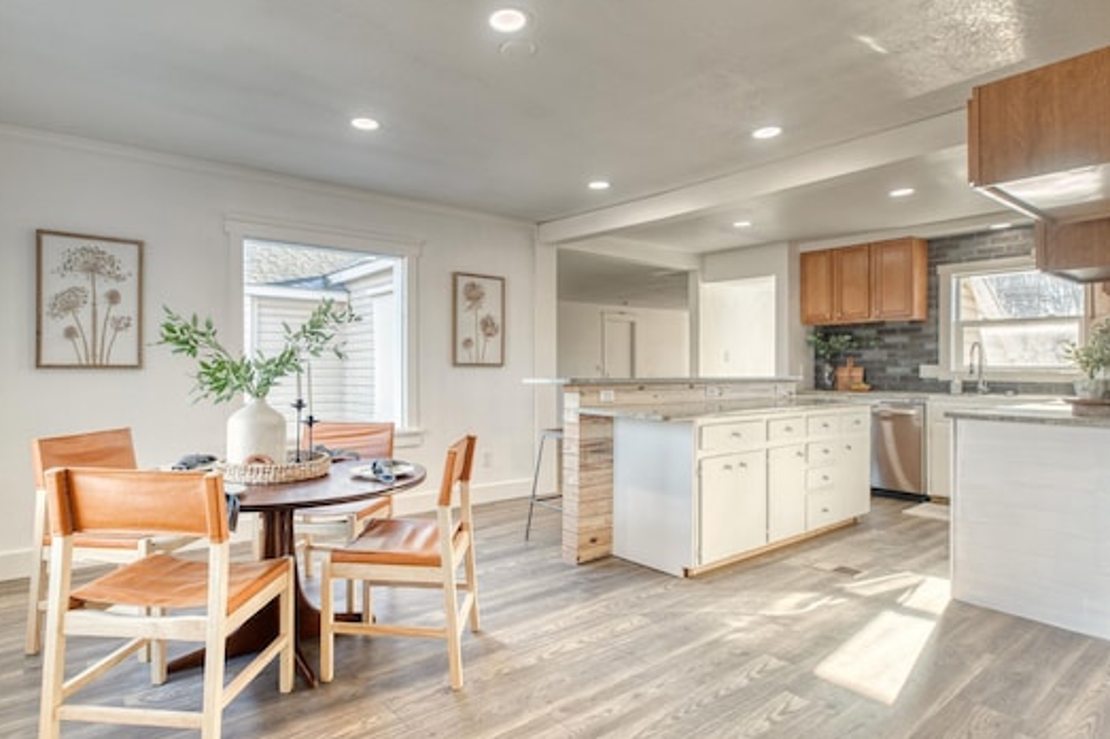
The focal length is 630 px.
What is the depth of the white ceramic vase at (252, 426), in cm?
239.1
